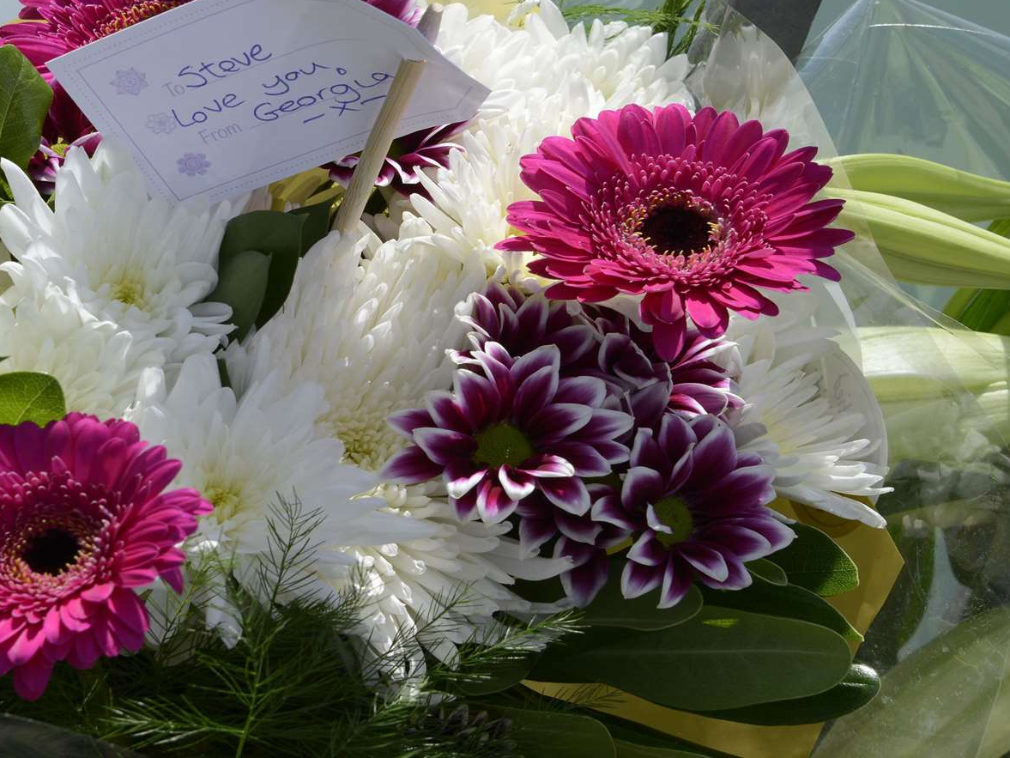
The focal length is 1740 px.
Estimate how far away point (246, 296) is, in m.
0.463
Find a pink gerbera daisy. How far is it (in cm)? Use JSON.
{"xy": [677, 217], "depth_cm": 47.3}
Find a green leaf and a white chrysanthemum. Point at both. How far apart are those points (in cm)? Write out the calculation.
Green leaf: pixel (710, 663), depth ~ 46.2 cm
White chrysanthemum: pixel (265, 488), depth ~ 42.8 cm
Offset in the image plane ~ 12.8 cm
Depth offset = 46.2 - 42.8 = 3.4 cm
Total distance = sqrt(offset in the image plane**2 + depth offset**2) = sqrt(12.8**2 + 3.4**2) = 13.2 cm
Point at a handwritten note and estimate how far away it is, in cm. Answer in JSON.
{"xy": [255, 85], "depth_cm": 46.5}
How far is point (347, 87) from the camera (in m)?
0.473
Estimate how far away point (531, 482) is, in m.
0.437
